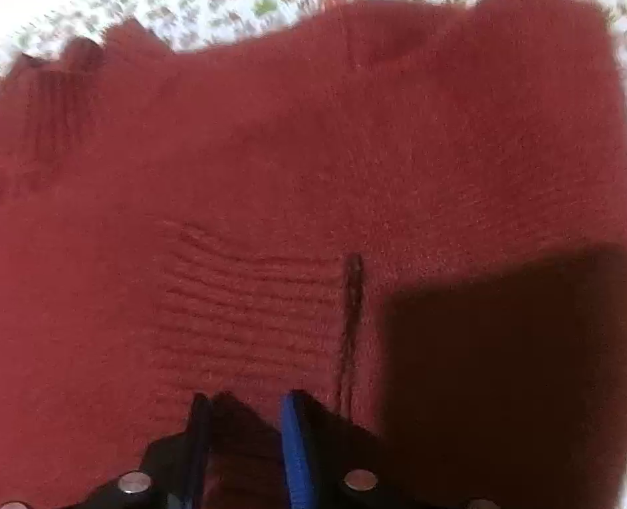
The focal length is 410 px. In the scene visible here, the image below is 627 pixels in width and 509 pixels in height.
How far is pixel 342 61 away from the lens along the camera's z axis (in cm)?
13.9

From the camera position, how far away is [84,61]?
0.621 ft

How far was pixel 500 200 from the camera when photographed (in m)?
0.111

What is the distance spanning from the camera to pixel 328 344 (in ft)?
0.379

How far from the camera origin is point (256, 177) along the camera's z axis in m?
0.139

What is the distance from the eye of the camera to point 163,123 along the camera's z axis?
0.160m

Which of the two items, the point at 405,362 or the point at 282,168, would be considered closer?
the point at 405,362

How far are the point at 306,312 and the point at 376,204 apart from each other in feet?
0.128

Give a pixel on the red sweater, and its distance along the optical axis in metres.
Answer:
(245,166), 0.141 metres

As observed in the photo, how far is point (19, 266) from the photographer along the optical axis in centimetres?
15.1

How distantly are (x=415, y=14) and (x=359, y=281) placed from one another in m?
0.103

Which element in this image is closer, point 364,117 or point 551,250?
point 551,250

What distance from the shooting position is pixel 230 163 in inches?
5.66

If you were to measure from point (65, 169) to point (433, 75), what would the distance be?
0.534 feet

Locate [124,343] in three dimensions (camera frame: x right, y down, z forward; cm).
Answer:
(-6.6, 3.1, 13.0)

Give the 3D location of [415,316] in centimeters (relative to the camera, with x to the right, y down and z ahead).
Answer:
(2.9, 1.7, 11.2)

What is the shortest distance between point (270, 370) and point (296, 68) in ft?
0.363

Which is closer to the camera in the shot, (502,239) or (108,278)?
(502,239)
